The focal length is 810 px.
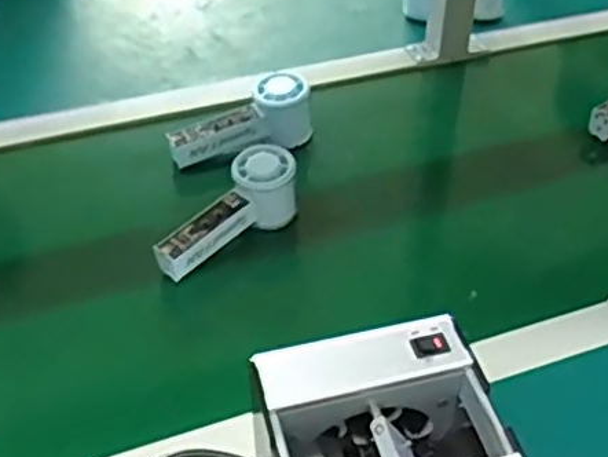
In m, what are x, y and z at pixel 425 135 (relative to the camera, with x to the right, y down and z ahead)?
(0.145, -0.108, 0.952)

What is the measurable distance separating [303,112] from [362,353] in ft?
1.41

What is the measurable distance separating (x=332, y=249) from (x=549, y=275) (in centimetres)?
31.4

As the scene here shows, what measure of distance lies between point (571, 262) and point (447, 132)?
0.22 m

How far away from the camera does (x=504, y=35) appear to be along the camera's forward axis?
3.223ft

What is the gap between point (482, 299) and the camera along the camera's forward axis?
974 millimetres

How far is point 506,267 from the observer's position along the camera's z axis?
962mm

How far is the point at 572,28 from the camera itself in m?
1.02

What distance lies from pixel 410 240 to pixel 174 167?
0.903 ft

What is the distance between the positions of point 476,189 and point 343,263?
0.20 meters

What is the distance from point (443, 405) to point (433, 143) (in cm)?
53.0

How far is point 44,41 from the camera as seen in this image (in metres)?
1.02

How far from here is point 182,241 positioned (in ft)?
2.31

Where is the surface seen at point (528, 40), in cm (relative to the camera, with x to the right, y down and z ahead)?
(27.7, -22.8, 99.3)

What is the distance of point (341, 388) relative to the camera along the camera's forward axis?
1.456 feet

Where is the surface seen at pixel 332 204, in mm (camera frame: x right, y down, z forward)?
(29, -23, 803)

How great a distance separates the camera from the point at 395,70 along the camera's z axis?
955mm

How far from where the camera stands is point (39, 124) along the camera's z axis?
87.5 centimetres
